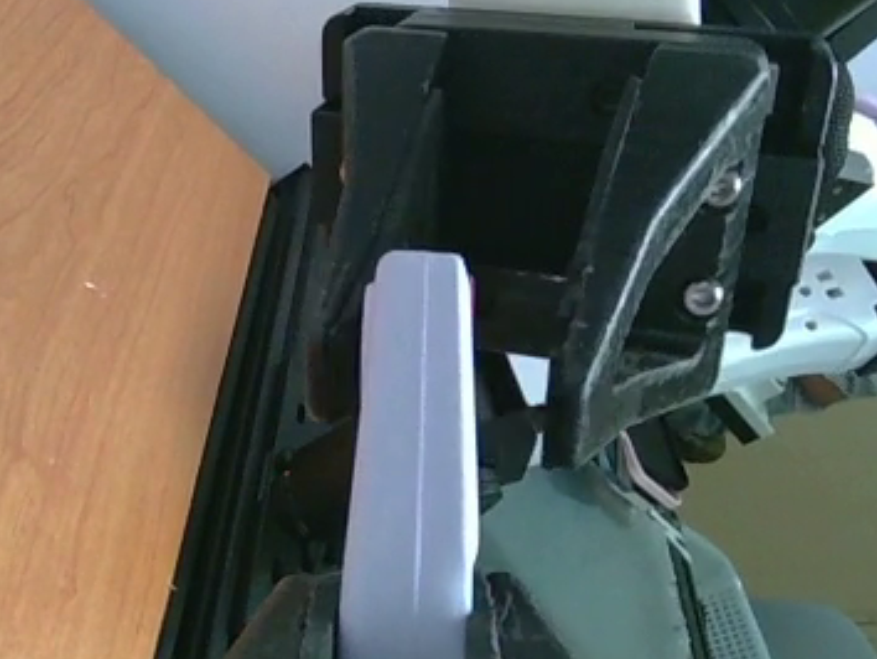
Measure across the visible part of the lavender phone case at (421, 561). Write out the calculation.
Physical size ≈ 1.1 cm
Edge pixels: (344, 559), (475, 563)
Apparent size = √((475 − 344)² + (563 − 559)²) = 131 px
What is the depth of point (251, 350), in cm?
58.1
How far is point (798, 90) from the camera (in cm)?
18.3
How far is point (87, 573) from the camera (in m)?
0.41
